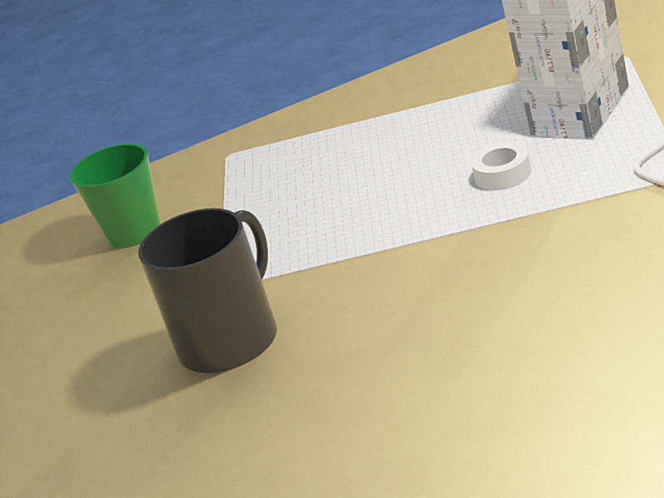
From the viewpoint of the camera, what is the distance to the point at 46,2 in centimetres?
408.0

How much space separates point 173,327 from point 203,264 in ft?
0.238

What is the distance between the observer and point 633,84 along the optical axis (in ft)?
4.813

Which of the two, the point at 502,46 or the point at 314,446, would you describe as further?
the point at 502,46

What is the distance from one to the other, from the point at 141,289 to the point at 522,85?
394mm

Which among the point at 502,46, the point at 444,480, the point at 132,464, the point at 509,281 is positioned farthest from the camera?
the point at 502,46

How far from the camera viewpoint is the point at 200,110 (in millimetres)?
3269

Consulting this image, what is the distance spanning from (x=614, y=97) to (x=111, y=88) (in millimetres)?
2205

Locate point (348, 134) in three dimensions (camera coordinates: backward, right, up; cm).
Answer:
(-153.0, 1.6, 11.4)

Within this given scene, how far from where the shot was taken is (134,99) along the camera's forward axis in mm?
3406

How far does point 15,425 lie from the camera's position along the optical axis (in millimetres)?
1255

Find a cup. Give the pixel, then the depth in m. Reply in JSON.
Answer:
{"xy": [121, 197], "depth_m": 1.418}

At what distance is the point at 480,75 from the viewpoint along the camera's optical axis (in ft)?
5.141

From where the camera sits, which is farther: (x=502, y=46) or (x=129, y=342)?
(x=502, y=46)

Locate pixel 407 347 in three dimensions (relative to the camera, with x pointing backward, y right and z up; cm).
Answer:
(-120.7, 5.9, -7.8)

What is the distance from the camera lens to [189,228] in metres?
1.269

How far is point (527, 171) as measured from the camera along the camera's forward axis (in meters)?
1.369

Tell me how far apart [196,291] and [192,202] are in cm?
30.7
